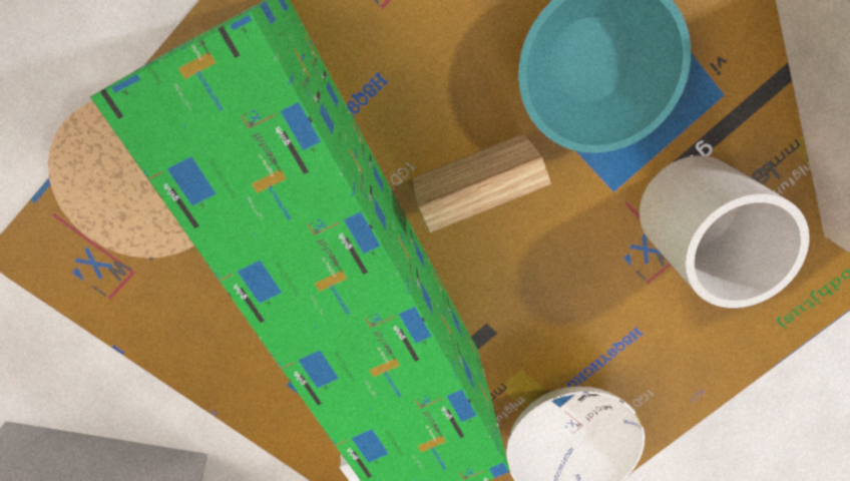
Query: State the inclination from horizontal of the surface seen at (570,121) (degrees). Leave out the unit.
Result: 53
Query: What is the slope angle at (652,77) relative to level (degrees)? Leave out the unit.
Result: 52
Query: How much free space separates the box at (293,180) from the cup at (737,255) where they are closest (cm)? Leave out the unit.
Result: 12.6
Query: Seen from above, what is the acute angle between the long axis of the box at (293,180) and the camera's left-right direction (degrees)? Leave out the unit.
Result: 64
